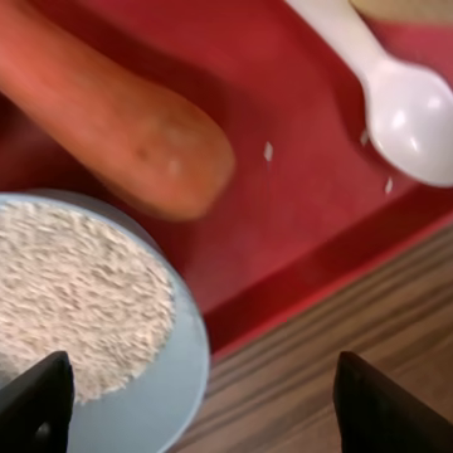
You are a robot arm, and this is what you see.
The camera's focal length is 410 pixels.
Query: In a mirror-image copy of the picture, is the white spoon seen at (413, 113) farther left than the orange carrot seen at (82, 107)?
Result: yes
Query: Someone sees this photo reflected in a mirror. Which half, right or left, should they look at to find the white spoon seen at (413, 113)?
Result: left
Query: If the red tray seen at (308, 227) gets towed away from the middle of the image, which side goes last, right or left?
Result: left
